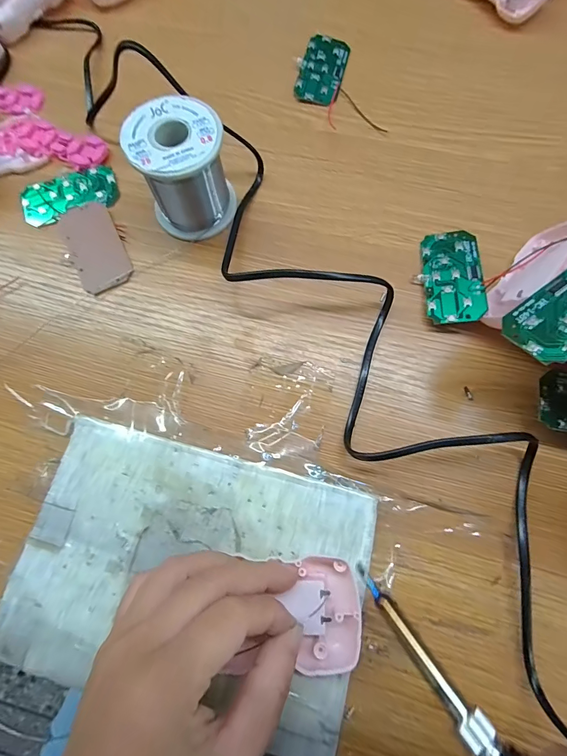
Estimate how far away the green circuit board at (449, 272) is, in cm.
25.7
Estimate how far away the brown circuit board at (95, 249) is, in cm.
27.6
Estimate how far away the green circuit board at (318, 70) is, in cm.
31.9
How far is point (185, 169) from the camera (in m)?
0.23
